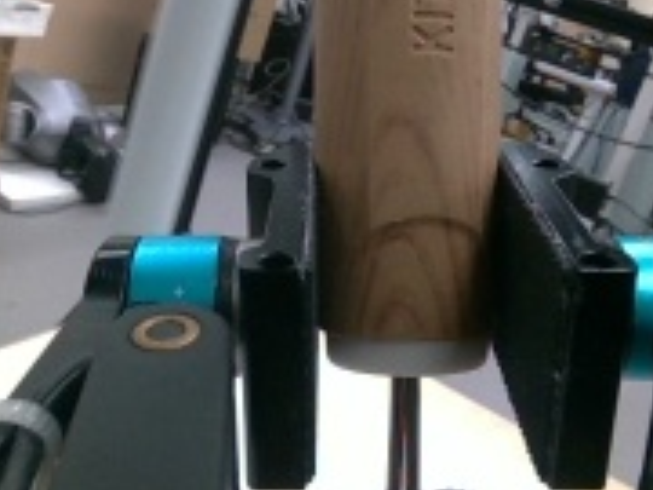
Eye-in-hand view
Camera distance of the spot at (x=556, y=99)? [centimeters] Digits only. 491.1
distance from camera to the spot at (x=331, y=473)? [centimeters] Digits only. 54.8
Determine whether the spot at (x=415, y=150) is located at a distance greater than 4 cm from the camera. yep
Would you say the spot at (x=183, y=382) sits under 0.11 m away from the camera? yep
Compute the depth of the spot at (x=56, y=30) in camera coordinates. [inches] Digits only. 120.8
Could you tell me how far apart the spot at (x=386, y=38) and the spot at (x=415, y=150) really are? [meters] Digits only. 0.012
